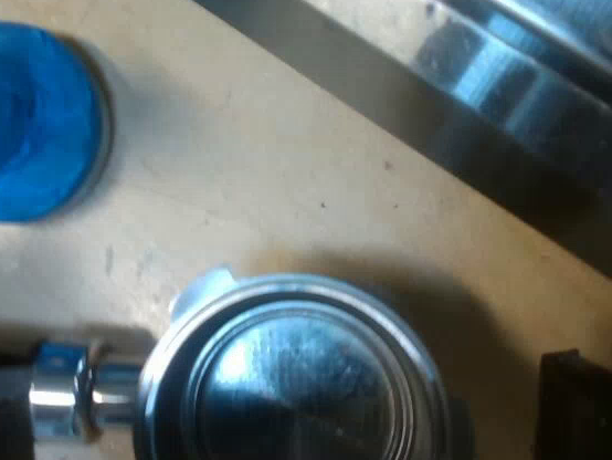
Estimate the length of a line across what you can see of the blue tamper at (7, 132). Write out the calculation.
Real size ≈ 4.8 cm
Edge pixels: (7, 22), (7, 220)
Size in the image = 220 - 22 = 198 px
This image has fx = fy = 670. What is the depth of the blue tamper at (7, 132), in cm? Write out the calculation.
Depth = focal length · real size / size in the image = 670 · 4.8 / 198 = 16.2 cm
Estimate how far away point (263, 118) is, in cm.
16.8
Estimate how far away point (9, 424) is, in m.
0.101
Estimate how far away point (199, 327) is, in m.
0.131
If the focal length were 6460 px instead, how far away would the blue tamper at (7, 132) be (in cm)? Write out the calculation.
Depth = focal length · real size / size in the image = 6460 · 4.8 / 198 = 156.6 cm
